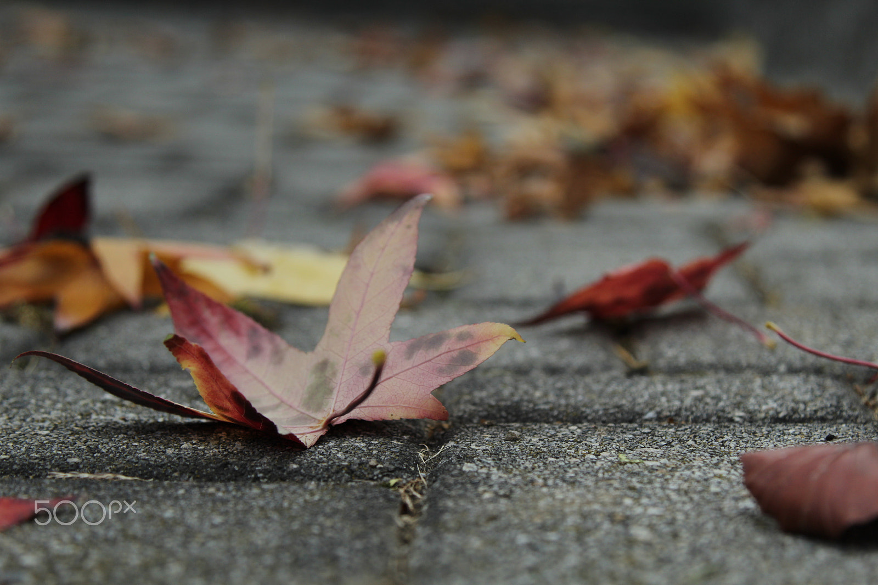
distance from the fallen leaf located at (337,360) to point (377,274)? Give it in inches. Round it. Say it as you would aloud. Answer: one inch
What's the depth of the dark red leaf located at (639,287) in this frame? Give it in inches. Round it. Say it as you would aloud. Answer: fourteen inches
The fallen leaf located at (337,360) vs the maple leaf stem located at (719,310): is the first one farther from the camera? Yes or no? Answer: no
Say the depth of point (32,438). Give it in inches. Round it. Say it as you would aloud. Answer: eleven inches
So how far is the dark red leaf located at (639,287) from the maple leaf stem located at (719,310)? Give it in inches. Round it. Say it as you would aloud. Answer: one inch
What's the depth to point (371,449)? Give it in inches. Round it. Say it as you would aloud. Answer: eleven inches
